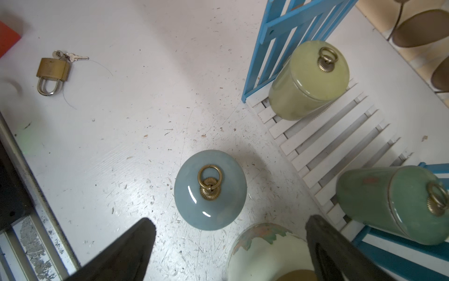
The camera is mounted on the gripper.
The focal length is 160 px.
Q1. Guess how far the small grey-blue canister @ (210, 192) is from the lens.
[a] 322 mm
[b] 159 mm
A1. [b]

Q2. Guess how far the yellow-green canister @ (308, 80) is from the lens.
[a] 189 mm
[b] 402 mm
[c] 853 mm
[d] 1812 mm
A2. [a]

Q3. Sideways move to line up with the small grey-blue canister @ (210, 192), please. Report lengths in millimetres.
A3. left: 19 mm

